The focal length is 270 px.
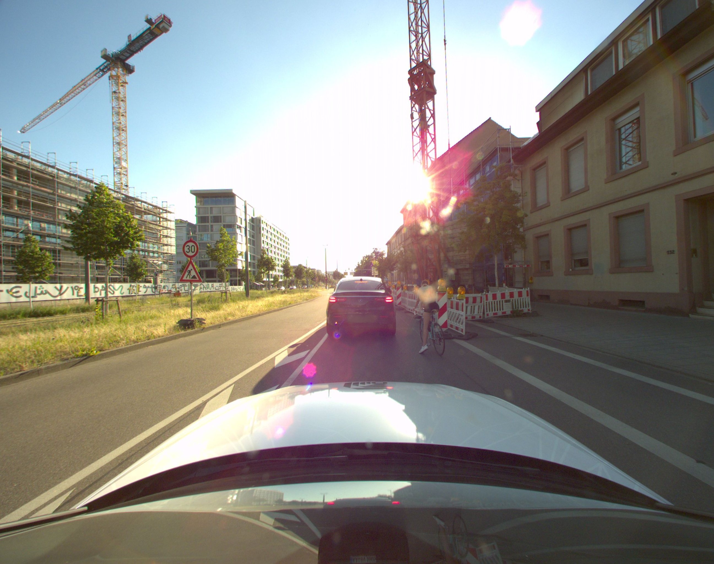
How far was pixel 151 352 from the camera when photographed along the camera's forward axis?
19.8 ft

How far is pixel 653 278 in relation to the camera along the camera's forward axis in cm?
906

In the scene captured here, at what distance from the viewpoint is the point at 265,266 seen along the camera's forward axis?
3060 cm

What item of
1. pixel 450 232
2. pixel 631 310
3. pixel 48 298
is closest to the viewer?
pixel 631 310

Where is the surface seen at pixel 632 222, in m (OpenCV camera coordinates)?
(9.98, -2.10, 9.84)

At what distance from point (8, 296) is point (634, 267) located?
53365mm

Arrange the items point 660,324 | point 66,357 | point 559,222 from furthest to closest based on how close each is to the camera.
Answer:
point 559,222
point 660,324
point 66,357

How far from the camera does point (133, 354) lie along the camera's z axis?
19.1 ft

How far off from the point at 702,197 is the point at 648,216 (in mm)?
1267

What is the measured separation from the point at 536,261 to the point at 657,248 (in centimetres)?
594

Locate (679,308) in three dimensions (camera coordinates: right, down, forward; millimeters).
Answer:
(9935, 872, 8367)

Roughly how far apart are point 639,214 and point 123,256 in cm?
2008

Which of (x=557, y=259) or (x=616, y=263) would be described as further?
(x=557, y=259)

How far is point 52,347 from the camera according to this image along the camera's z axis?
19.5 feet

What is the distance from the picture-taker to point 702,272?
26.9ft

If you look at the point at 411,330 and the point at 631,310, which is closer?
the point at 411,330

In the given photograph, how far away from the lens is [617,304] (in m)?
10.3

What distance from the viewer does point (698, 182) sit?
25.7 feet

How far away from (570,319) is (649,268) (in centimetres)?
321

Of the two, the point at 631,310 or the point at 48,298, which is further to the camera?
the point at 48,298

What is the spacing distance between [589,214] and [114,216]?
20.0 meters

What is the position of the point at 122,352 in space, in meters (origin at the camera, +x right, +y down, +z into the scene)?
(-5.31, 1.58, 5.93)

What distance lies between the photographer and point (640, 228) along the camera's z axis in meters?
9.61
